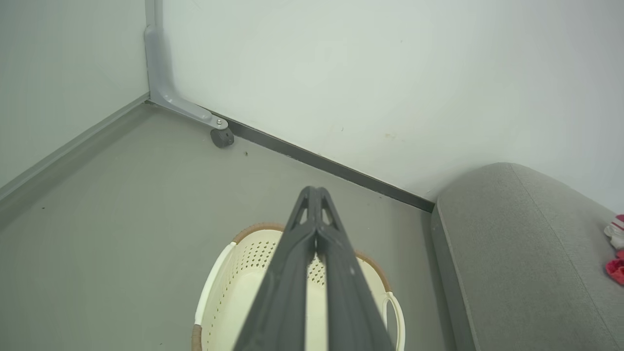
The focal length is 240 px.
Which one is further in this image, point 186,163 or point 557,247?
point 186,163

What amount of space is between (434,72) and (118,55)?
67.9cm

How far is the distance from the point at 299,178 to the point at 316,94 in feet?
0.808

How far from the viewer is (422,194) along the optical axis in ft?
2.623

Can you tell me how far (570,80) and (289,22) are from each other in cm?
63.6

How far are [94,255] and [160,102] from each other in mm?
401

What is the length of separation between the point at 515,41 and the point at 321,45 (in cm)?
40.2

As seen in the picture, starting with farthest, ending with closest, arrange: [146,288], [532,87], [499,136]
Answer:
[499,136] > [532,87] > [146,288]

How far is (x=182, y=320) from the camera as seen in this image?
0.400m

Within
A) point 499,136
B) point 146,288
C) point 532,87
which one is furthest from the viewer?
point 499,136

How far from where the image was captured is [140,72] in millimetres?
543

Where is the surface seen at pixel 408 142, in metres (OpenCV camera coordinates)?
(0.270, -0.121, 0.668)

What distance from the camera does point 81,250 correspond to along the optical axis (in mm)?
398

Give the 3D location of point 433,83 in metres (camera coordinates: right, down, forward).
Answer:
(0.281, -0.240, 0.550)

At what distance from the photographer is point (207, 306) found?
312 mm

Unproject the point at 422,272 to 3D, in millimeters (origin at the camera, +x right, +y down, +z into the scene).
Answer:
(317, 253, 679)

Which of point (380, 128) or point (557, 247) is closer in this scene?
point (557, 247)

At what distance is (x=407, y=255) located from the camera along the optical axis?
2.296 feet

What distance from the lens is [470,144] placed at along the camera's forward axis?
0.644 meters

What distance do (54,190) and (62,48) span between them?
0.875 feet

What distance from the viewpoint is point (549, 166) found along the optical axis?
0.649 meters

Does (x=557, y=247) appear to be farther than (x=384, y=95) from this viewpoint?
No

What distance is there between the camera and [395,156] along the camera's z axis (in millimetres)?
707
